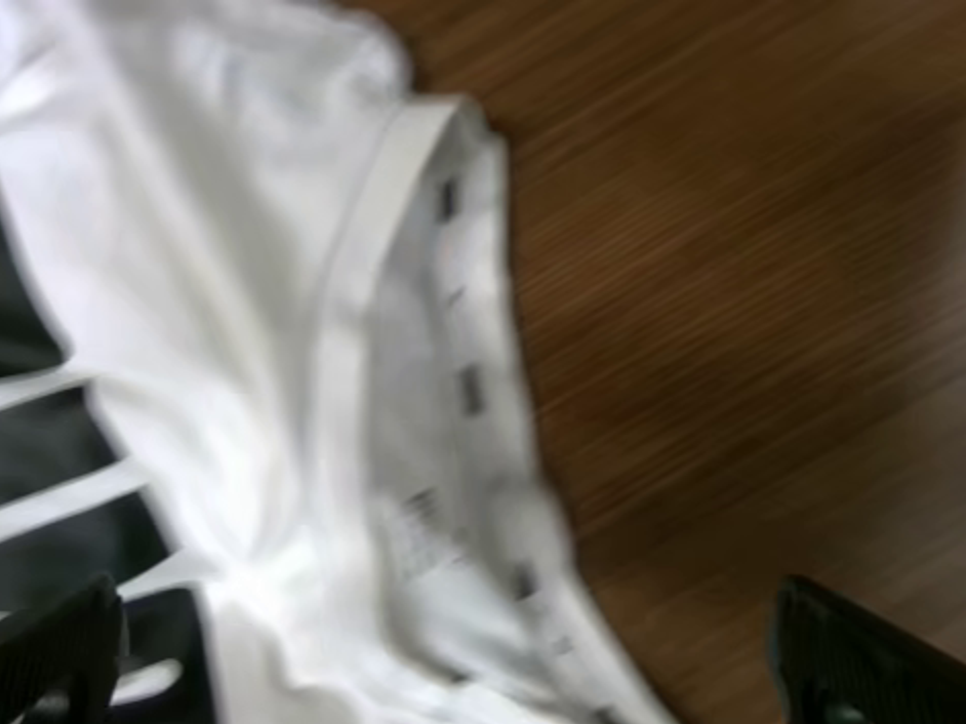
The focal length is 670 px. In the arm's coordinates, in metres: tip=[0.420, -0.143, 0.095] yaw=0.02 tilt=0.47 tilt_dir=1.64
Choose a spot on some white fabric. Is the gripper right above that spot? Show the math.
White fabric: pixel (228, 173)
Spot straight below the gripper: (454, 491)
Gap right in the picture: about -0.068 m
Gap up in the picture: about 0.092 m
Picture right, in the arm's axes = (cos(yaw), sin(yaw)) = (cos(0.02), sin(0.02)) = (1.000, 0.020)
Picture up, in the arm's axes = (-sin(yaw), cos(yaw)) = (-0.020, 1.000)
Move = gap right * picture right + gap up * picture up = -0.068 * (1.000, 0.020) + 0.092 * (-0.020, 1.000) = (-0.070, 0.091) m
New position = tip + move = (0.420, -0.143) + (-0.070, 0.091) = (0.350, -0.052) m
Distance to move = sqrt((-0.070)^2 + 0.091^2) = 0.115 m
Lined up (within 0.02 m)? 0.115 >= 0.02, so no
